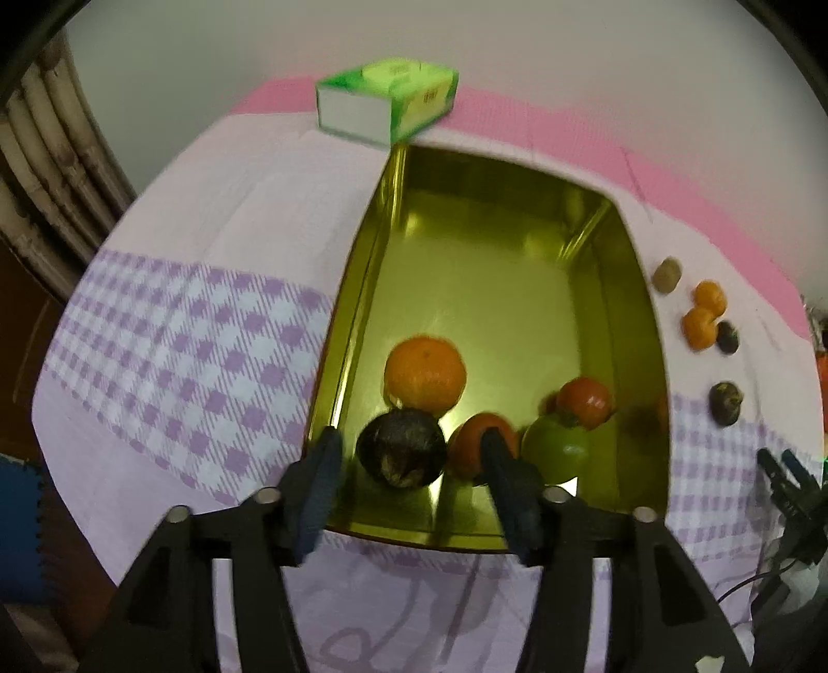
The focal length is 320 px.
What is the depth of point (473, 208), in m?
0.225
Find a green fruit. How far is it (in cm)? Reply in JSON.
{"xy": [557, 451], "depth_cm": 13.5}
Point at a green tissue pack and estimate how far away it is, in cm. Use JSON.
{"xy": [388, 99], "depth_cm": 20.8}
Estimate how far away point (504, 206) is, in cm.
22.7
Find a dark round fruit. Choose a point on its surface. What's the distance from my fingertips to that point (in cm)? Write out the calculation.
Where the fingertips would meet: at (411, 437), depth ≈ 13.1 cm
Dark round fruit: at (401, 451), depth ≈ 12.6 cm
Forward = object depth - fingertip depth = 12.6 - 13.1 = -0.5 cm
Right of the fingertips ≈ -0.4 cm
Down from the fingertips ≈ 0.5 cm
Total distance = √(forward² + right² + down²) = √((-0.5)² + (-0.4)² + 0.5²) = 0.8 cm
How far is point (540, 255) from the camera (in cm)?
21.4
